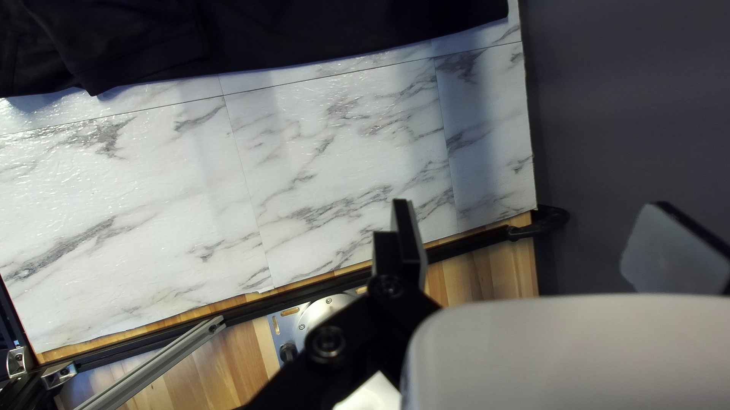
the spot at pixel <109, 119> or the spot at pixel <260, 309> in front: The spot at pixel <109, 119>
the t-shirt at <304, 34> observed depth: 529 mm
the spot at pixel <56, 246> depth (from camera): 495 mm
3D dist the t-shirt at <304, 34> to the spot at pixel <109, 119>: 266 mm
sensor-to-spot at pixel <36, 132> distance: 469 mm
